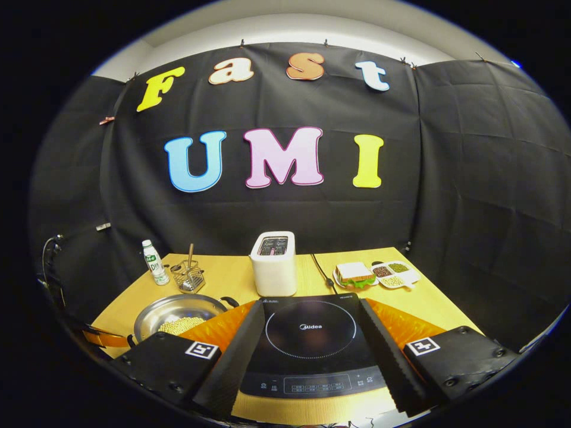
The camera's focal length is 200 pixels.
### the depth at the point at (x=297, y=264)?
74.1 centimetres

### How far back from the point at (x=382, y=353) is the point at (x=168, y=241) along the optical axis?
83.3 centimetres

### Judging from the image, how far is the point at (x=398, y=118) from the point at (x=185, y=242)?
141.0 centimetres

